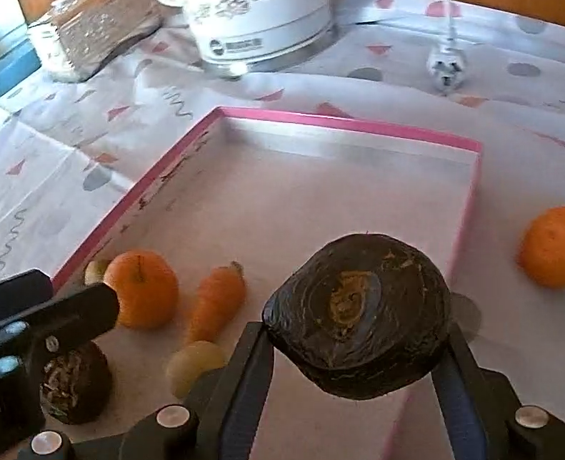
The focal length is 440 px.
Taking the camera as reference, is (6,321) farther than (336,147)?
No

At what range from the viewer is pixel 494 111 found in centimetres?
26.9

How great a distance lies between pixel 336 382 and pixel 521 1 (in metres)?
0.421

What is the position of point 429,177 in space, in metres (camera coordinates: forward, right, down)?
(0.247, 0.086, -0.031)

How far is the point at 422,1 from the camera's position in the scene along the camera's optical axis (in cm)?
38.3

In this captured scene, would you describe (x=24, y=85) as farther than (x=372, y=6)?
Yes

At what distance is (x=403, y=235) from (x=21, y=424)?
7.66 inches

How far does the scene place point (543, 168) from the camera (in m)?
0.234

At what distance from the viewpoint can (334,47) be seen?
0.412 m

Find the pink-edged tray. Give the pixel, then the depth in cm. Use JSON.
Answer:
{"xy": [346, 138], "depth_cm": 26.7}

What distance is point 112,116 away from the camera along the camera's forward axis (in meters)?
0.419

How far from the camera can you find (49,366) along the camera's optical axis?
0.185 m

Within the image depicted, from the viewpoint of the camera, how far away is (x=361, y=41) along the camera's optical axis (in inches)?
16.00

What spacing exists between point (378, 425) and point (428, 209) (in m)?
0.122

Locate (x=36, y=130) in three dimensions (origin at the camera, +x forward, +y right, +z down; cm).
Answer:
(45.7, -29.7, -11.3)

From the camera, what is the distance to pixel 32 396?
0.092 meters

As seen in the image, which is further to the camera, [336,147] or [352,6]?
[352,6]

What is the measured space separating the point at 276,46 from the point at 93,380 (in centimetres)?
33.0

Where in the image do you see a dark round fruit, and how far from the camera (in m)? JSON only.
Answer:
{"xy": [357, 324], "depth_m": 0.104}
